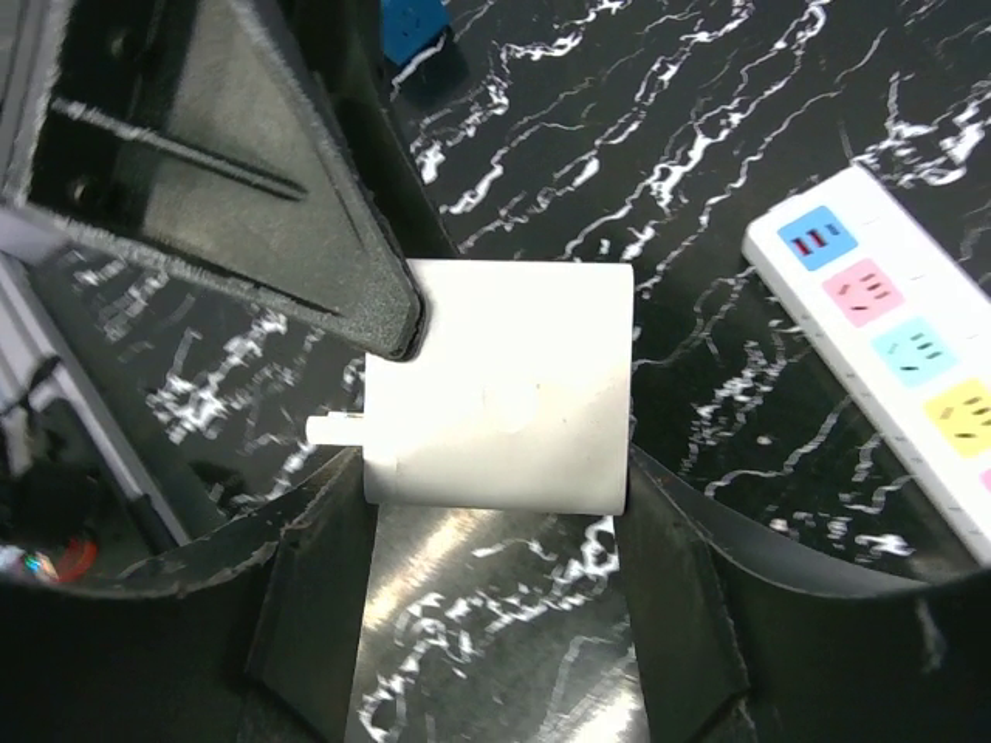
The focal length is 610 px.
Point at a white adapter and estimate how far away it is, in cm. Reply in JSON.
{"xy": [507, 414], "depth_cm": 12.4}
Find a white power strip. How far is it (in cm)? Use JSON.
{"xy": [883, 302], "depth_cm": 33.5}
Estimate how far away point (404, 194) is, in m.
0.16
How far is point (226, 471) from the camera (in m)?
0.44
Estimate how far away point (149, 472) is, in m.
0.46
